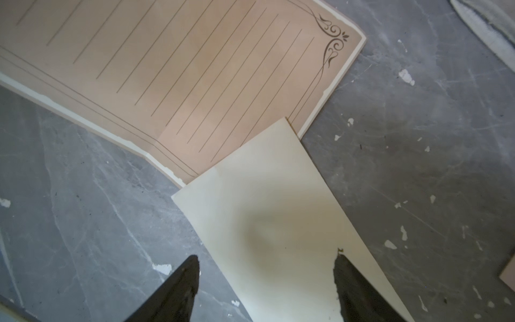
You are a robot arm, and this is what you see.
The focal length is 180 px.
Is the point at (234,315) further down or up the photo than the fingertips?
Down.
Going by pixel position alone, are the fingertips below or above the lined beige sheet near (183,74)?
Below.
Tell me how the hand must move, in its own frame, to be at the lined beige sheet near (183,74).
Left 69 mm, then up 82 mm, then forward 104 mm.
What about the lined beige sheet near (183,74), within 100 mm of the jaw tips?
Nope.
